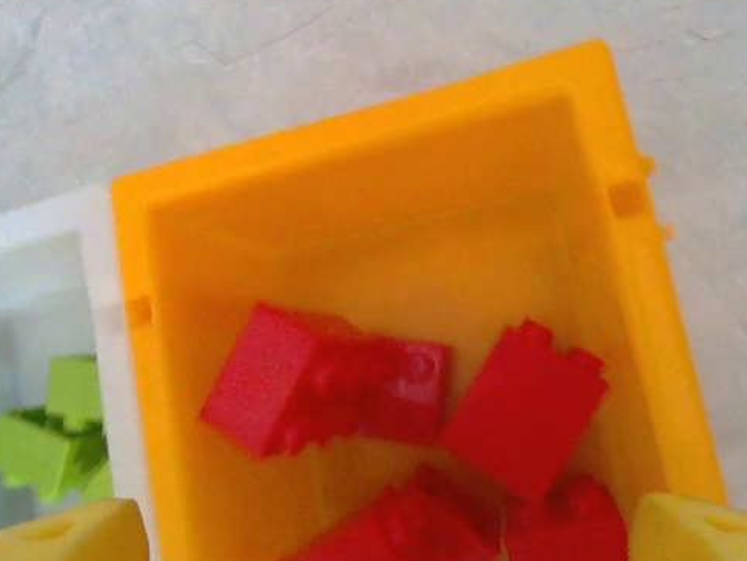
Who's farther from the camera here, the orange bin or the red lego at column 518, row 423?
The orange bin
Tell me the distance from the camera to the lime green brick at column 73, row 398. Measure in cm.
20.1 cm
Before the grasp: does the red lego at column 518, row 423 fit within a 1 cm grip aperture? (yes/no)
No
